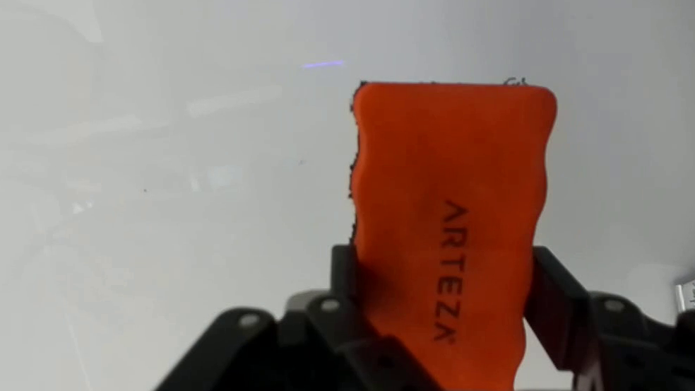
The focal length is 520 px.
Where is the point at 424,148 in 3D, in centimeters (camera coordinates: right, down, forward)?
(2.1, -1.3, 14.1)

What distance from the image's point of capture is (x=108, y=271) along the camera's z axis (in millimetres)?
354

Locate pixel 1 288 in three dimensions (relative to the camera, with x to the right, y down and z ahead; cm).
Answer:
(-24.2, 6.5, 35.7)

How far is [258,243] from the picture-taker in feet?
1.15

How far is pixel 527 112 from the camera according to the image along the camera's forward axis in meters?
0.14

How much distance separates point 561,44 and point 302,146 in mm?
179

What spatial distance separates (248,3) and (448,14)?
0.422 feet

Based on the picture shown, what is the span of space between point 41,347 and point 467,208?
34.5 cm

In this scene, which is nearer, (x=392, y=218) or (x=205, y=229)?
(x=392, y=218)

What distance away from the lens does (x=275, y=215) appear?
350mm

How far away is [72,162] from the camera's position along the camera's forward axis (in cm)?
35.4

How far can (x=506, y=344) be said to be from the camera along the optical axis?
15.0 cm

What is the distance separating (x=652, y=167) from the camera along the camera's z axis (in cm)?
36.0

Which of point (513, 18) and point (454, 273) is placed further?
point (513, 18)

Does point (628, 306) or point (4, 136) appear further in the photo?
point (4, 136)

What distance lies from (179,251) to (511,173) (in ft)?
0.88

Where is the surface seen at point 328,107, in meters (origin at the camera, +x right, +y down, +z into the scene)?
(-0.012, -0.058, 0.346)

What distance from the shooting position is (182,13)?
0.34m

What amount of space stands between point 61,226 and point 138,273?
2.46 inches

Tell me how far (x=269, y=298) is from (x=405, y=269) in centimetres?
22.0

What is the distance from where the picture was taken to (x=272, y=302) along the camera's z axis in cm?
35.0
